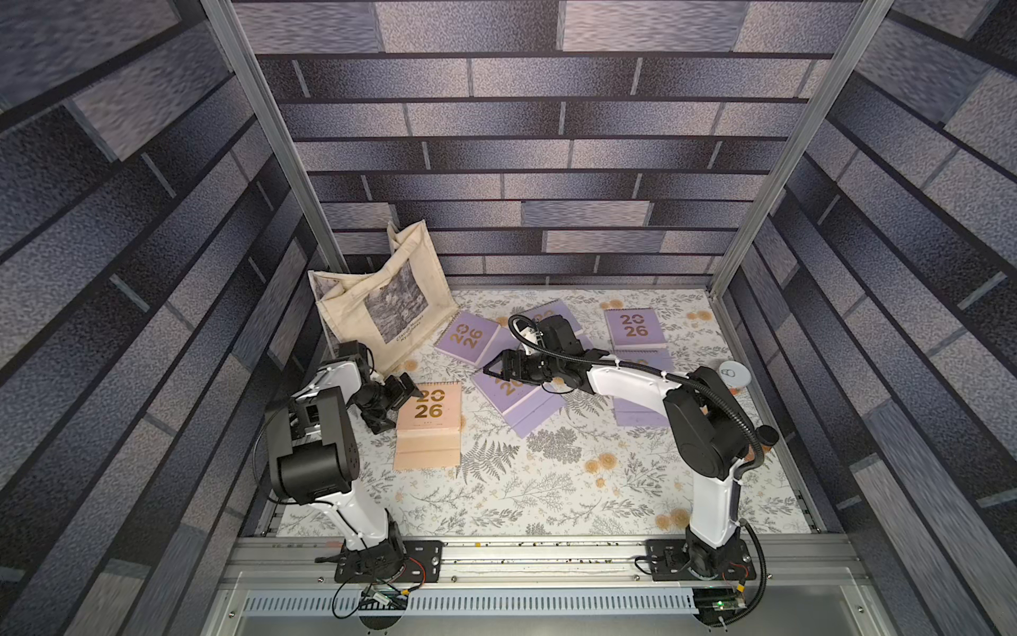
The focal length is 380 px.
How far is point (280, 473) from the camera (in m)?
0.475
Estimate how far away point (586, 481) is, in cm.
85.8
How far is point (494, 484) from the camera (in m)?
0.855
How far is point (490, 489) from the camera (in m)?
0.846
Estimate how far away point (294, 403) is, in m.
0.523
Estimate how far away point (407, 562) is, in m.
0.752
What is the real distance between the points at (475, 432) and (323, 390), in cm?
47.1
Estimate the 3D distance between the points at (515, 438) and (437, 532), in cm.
25.8
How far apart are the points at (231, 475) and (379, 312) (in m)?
0.440
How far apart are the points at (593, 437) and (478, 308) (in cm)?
51.0
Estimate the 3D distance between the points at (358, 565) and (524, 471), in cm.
36.7
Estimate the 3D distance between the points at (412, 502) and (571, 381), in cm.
44.6
